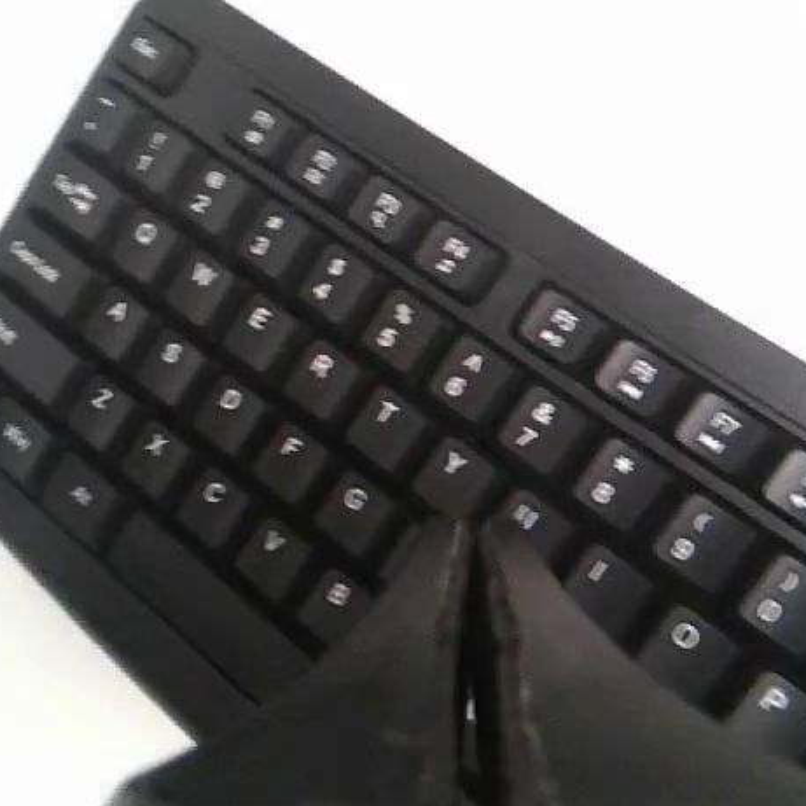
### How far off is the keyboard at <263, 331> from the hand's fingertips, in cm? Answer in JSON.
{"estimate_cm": 10.0}

